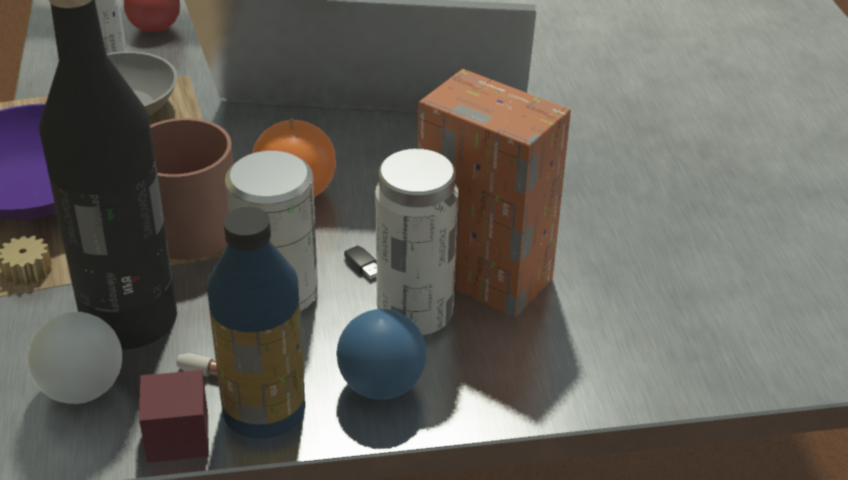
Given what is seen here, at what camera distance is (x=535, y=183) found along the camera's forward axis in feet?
3.053

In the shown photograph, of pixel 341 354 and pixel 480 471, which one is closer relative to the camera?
pixel 341 354

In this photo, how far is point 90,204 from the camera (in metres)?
0.877

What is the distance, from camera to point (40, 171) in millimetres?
1138

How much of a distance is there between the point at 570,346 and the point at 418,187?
188 millimetres

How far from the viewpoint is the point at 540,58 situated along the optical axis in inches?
51.84

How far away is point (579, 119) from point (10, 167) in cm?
54.1

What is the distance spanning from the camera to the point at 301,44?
1126mm

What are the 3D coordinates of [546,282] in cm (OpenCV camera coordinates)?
(10.1, 3.5, 103.0)

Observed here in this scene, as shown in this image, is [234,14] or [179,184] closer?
[179,184]

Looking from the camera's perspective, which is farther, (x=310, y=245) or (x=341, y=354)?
(x=310, y=245)

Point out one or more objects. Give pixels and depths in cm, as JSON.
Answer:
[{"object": "USB stick", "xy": [361, 261], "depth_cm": 104.0}]

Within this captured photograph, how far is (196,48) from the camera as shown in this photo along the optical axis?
132.1cm

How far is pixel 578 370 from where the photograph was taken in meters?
0.957

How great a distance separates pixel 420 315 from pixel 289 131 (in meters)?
0.224

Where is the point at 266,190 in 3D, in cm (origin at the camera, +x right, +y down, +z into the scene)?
(-11.7, -3.7, 92.6)

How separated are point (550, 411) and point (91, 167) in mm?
374

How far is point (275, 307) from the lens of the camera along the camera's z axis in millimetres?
826
